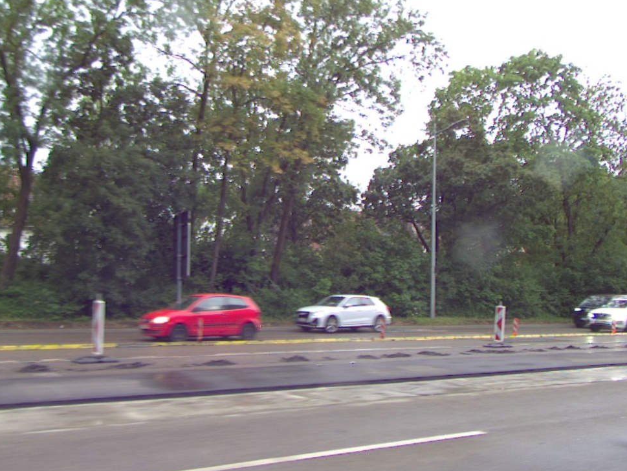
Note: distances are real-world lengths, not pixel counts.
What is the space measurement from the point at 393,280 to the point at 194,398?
25.3 m

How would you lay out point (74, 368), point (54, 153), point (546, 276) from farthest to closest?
point (546, 276), point (54, 153), point (74, 368)

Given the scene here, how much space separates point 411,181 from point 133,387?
29.2 m

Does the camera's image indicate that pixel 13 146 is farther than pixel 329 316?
No

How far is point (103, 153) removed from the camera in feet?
72.1

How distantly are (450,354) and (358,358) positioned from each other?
109 inches

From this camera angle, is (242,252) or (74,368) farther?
(242,252)

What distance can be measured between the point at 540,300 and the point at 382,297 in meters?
18.5

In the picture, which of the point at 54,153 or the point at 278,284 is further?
the point at 278,284

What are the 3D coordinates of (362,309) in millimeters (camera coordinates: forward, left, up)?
(26825, -1968, -2975)

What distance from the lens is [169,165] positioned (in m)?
25.6

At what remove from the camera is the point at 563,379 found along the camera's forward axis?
1182 centimetres

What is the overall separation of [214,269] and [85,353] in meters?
16.1

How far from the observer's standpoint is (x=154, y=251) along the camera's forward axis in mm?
25691

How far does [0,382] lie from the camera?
29.4 feet

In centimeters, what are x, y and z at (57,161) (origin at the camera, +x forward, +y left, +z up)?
(2452, 1011, 285)

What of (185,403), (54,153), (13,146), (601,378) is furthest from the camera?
(54,153)

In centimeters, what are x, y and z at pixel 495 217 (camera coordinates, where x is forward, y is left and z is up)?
(4212, -1123, 98)

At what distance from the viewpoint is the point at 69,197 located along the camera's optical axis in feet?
74.4

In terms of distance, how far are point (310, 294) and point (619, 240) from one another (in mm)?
29633

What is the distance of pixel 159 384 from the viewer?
31.1ft

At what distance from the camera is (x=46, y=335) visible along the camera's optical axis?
704 inches

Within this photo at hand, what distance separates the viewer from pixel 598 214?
47.1m
